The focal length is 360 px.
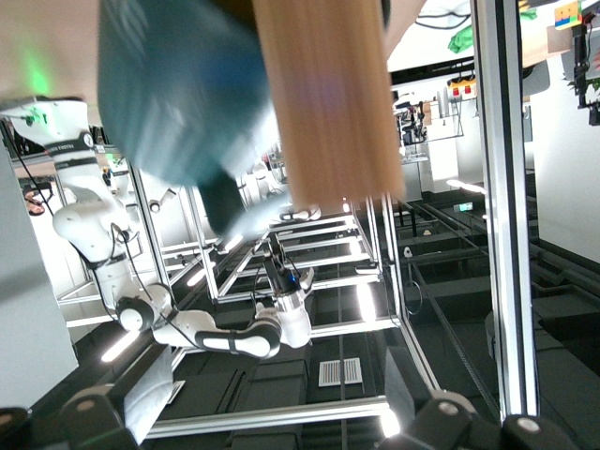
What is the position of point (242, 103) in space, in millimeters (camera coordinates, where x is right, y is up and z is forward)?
(-19, 40, 115)

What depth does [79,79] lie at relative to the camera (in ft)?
2.870

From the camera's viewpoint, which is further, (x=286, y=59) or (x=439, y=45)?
(x=439, y=45)

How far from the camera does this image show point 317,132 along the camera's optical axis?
67mm

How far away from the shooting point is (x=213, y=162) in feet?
0.447

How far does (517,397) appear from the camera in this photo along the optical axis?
0.569 m

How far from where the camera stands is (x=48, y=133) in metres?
1.009

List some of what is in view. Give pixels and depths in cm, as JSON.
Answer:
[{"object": "bamboo post", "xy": [328, 93], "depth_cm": 6.4}, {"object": "cup", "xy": [169, 84], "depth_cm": 11.6}]

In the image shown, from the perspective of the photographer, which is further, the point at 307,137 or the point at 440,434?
the point at 440,434

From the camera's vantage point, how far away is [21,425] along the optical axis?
0.096 metres

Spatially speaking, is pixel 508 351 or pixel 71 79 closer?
pixel 508 351

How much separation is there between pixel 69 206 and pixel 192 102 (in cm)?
109.8

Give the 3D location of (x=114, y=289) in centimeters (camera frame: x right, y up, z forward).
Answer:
(-57.2, -18.3, 110.0)

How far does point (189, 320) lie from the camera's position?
3.649ft

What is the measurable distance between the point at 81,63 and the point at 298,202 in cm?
91.2

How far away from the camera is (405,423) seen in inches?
4.55

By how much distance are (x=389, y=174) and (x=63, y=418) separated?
10.8 cm

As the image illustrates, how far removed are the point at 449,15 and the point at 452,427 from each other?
3.564ft
